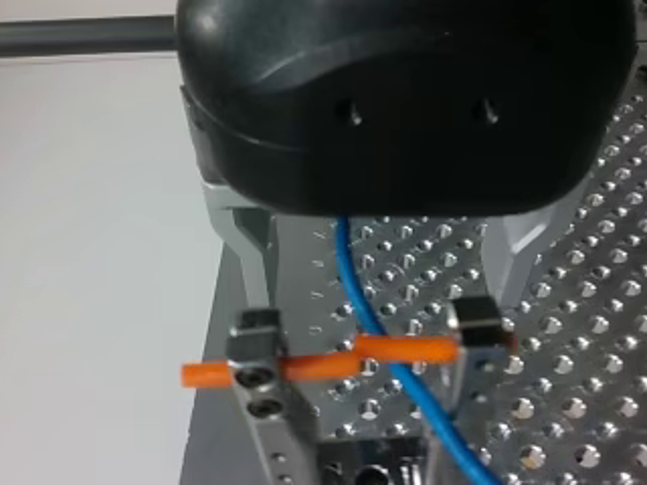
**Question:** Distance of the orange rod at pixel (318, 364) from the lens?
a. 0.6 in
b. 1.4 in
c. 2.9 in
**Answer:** c

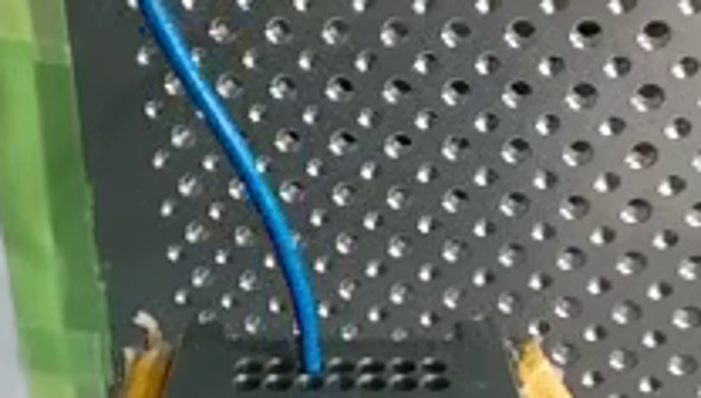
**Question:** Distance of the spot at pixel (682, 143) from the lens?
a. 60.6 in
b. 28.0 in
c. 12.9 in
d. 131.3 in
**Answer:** c

